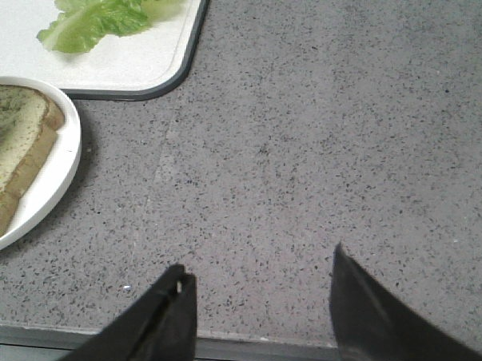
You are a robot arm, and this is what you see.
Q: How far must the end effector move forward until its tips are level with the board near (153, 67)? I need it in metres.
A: 0.288 m.
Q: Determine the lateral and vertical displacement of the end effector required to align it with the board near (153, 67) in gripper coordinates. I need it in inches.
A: Left by 3.9 in, then up by 1.6 in.
